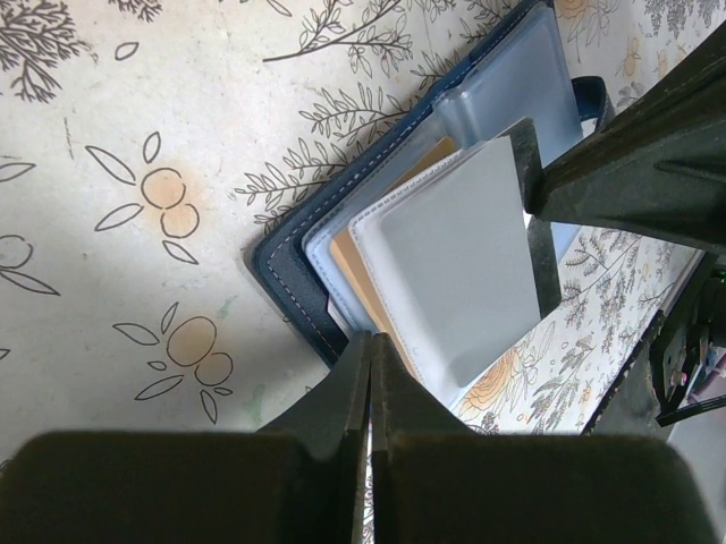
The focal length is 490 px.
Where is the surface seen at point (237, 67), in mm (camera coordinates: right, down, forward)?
(-30, -49, 117)

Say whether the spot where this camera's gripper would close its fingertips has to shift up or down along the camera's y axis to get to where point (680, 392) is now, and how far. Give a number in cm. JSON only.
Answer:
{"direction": "down", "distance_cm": 7.3}

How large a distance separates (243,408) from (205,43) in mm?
91

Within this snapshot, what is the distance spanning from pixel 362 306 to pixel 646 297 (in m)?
0.262

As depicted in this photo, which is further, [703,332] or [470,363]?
[703,332]

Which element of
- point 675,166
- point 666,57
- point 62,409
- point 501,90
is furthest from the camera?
point 666,57

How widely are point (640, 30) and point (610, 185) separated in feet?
0.565

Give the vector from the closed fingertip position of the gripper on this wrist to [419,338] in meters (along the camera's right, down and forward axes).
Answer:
(0.015, 0.000, 0.002)

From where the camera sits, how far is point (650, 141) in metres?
0.135

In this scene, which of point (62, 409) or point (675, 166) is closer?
point (62, 409)

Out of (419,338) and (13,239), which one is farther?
(419,338)

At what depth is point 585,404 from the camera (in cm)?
28.0

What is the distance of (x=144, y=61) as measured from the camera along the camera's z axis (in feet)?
0.341

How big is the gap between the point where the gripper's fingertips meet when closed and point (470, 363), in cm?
4.2

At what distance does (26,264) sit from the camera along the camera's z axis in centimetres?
9.6

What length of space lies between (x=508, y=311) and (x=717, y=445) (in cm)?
54.2

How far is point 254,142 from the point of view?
4.84 inches

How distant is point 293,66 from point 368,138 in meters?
0.031

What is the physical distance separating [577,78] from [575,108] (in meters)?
0.014

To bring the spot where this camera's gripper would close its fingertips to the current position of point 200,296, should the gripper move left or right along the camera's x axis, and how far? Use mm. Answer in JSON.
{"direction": "left", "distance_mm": 42}

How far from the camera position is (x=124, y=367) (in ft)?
0.362

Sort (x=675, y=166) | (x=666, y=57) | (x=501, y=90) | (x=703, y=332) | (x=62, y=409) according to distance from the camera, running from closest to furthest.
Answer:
(x=62, y=409) → (x=675, y=166) → (x=501, y=90) → (x=666, y=57) → (x=703, y=332)

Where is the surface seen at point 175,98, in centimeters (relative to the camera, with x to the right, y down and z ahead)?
(-4.1, -3.8, 10.9)

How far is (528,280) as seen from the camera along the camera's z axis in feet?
0.552

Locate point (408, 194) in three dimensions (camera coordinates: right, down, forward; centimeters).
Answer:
(1.2, -2.1, 13.0)

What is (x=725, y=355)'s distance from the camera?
452 millimetres

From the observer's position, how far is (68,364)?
0.103 meters
